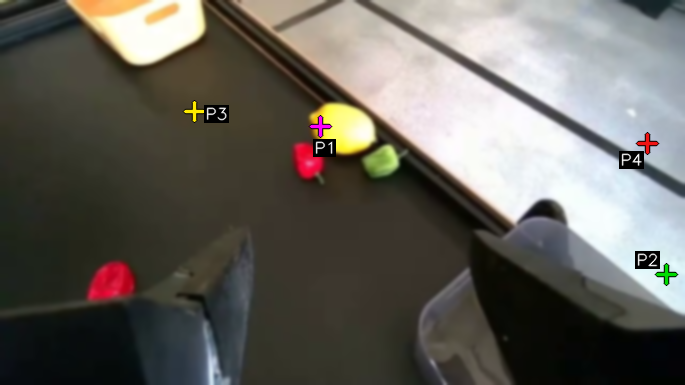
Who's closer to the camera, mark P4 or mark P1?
Mark P1

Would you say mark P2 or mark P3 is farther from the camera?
Mark P2

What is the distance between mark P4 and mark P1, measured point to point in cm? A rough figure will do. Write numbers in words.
One hundred seventy-seven centimetres

